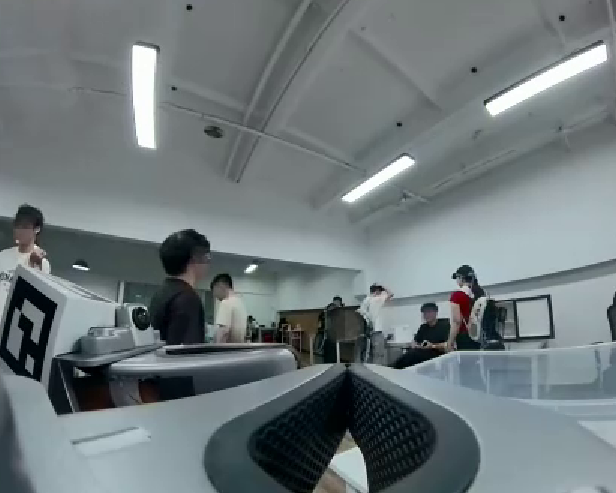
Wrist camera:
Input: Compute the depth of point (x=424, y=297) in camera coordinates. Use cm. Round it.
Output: About 343 cm.
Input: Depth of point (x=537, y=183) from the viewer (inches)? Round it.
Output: About 75 in.
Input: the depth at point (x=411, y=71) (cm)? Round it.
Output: About 173 cm.
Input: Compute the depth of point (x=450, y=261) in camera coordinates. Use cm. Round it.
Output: About 303 cm.
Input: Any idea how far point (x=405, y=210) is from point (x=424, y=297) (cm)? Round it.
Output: About 164 cm.
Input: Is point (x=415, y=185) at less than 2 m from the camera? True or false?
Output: False.
